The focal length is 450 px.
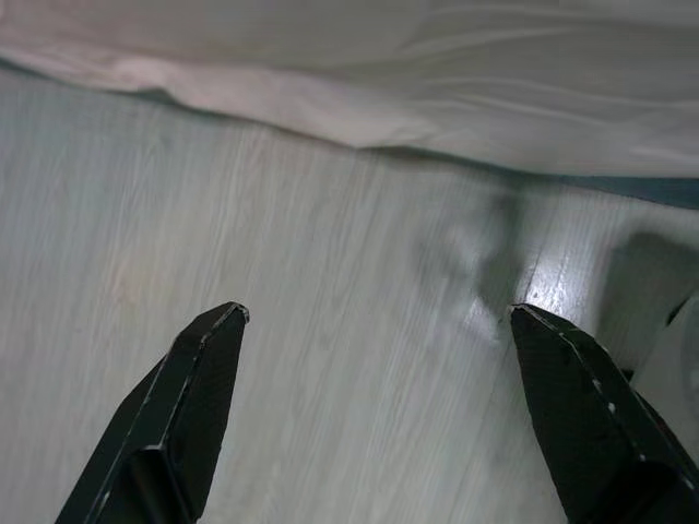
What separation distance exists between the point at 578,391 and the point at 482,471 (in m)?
0.477

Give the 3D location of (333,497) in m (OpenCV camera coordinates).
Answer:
(-0.021, 0.290, 0.543)

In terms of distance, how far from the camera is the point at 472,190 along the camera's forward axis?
1.652 ft

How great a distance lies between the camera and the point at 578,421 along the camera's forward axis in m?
0.080

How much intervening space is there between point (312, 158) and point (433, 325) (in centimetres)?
24.6

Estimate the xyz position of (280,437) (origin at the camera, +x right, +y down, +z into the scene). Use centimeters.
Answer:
(-9.1, 22.6, 56.8)

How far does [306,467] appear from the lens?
1.819 ft

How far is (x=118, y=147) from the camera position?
633 mm

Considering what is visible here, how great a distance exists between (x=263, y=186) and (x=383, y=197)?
16.1 centimetres

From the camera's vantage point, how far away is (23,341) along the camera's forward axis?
2.227 ft

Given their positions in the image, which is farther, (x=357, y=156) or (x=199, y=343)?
(x=357, y=156)

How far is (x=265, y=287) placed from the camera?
0.574 m

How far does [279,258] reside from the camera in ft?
1.864

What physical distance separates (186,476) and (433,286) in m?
0.455

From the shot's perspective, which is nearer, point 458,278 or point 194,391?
point 194,391

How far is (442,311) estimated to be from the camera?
0.509m

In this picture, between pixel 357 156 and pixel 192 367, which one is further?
pixel 357 156
